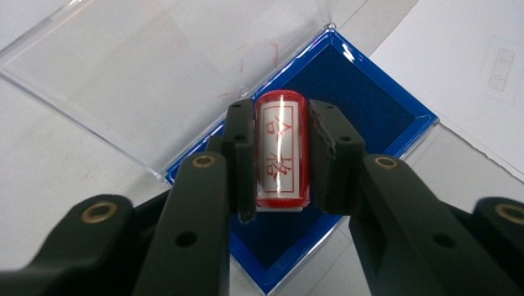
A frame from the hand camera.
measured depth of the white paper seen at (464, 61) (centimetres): 17.2
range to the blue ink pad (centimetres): 15.0
